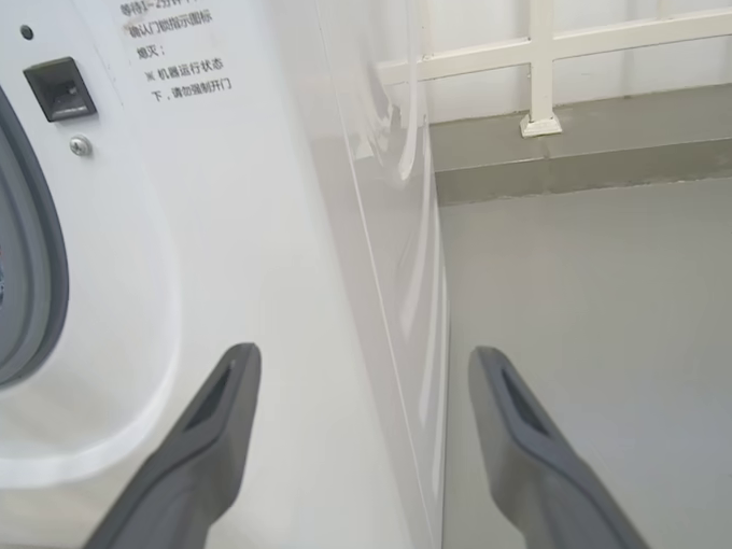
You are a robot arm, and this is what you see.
Query: camera distance: the spot at column 61, row 4 less than the white railing at column 683, row 25? Reply YES or NO.
Result: YES.
Query: Looking at this photo, what's the depth of the spot at column 399, row 385 in centimetres? Number only.
Result: 30
Query: Which is nearest the camera out of the spot at column 299, row 388 and the spot at column 716, row 472?
Result: spot at column 299, row 388
Query: I'd like the distance from the camera to the spot at column 637, row 414. (in centimetres) Number only.
Result: 56
